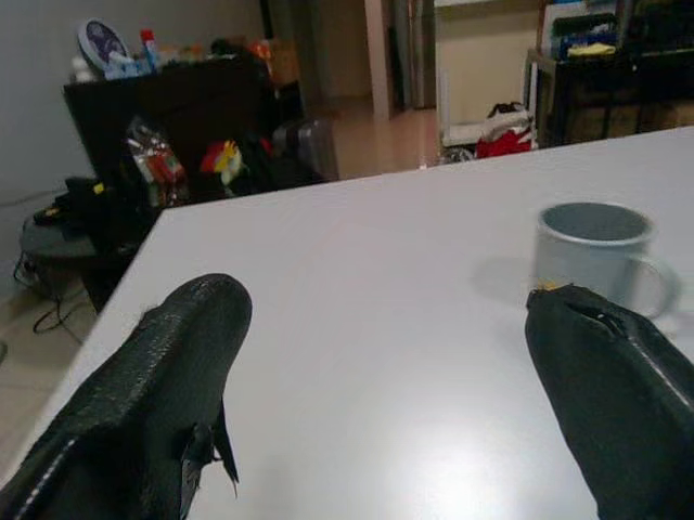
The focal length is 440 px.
### depth from camera for the point at (593,392)
In cm, please.
7.6 cm

### Estimate the distance that separates the point at (304,447) and the point at (627,327). In cm, please.
24.5 cm

### Let me know whether the point at (429,445) is farther from the camera than 57 cm.
no

### How far away from the viewer does the point at (629,293) sit in cm?
31.3 cm

### I want to know how far the point at (600,476) is from the point at (629,293). In cm, please.
28.3 cm

### Please determine whether the point at (627,327) is closer to the camera than the point at (304,447).
yes

### Tell me how far into the scene the point at (382,458) sits, measured from the camera. In cm, please.
26.7 cm

### how far away is the point at (600,476) from the camera in this shot
In cm, please.
7.6 cm

